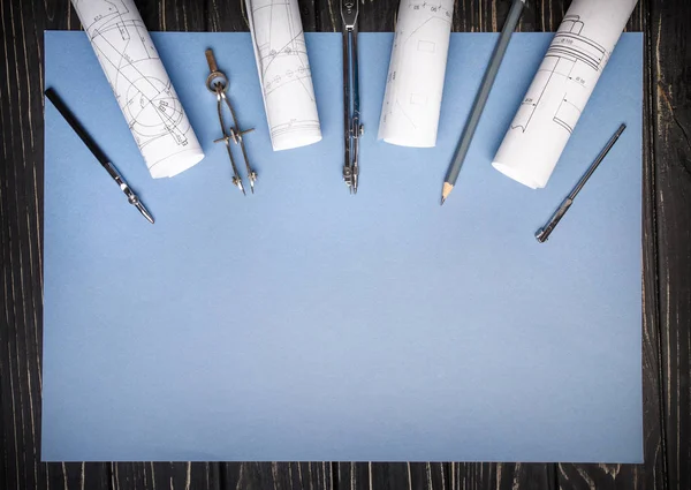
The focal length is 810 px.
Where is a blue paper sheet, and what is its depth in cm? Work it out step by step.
Location: (341, 277)
Opposite edges: (46, 272), (640, 281)
Apparent size = √((640 - 46)² + (281 - 272)²) = 594 px
Real size ≈ 30.5 cm
Depth = focal length · real size / apparent size = 810 · 30.5 / 594 = 41.6 cm
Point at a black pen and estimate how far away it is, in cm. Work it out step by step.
Location: (98, 153)
Opposite edges: (47, 89), (152, 224)
Apparent size = √((152 - 47)² + (224 - 89)²) = 171 px
Real size ≈ 8.6 cm
Depth = focal length · real size / apparent size = 810 · 8.6 / 171 = 40.7 cm
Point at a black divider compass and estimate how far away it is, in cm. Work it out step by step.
Location: (234, 128)
Opposite edges: (207, 50), (252, 193)
Apparent size = √((252 - 207)² + (193 - 50)²) = 150 px
Real size ≈ 7.5 cm
Depth = focal length · real size / apparent size = 810 · 7.5 / 150 = 40.5 cm
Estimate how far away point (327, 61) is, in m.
0.417
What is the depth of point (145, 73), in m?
0.392
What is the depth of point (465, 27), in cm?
41.9
